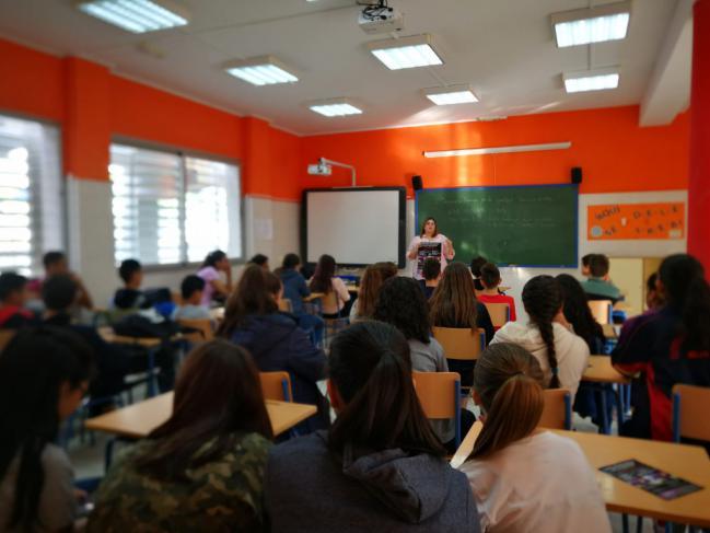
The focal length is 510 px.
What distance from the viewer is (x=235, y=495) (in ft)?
3.12

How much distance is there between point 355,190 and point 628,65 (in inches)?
139

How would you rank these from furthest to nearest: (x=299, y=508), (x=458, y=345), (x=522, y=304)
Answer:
(x=458, y=345) > (x=522, y=304) > (x=299, y=508)

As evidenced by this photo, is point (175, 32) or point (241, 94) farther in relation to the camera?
point (241, 94)

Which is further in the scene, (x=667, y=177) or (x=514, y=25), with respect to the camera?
(x=667, y=177)

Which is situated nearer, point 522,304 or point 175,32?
point 175,32

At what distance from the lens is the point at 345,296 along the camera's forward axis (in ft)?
20.8

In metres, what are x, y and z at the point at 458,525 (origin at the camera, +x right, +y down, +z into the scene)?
(0.18, 0.46, 0.91)

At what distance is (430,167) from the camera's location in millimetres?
3105

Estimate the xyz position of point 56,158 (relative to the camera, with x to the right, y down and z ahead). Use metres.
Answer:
(-0.29, -0.11, 0.50)

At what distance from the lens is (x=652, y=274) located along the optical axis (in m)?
2.14

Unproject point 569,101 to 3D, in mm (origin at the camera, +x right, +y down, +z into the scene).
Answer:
(2190, -1688, 5256)

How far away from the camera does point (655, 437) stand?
2.33 metres

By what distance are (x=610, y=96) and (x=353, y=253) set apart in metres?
3.67

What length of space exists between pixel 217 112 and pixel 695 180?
288cm

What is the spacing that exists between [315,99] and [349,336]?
5.67 meters

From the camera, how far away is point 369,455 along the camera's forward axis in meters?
0.85

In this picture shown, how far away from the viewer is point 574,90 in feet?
19.0

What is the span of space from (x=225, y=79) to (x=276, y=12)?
754 millimetres

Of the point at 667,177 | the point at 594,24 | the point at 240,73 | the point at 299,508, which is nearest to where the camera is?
the point at 299,508

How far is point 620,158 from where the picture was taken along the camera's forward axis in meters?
5.45

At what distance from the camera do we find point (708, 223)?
9.67 ft

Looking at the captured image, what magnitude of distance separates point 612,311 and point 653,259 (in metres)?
2.23
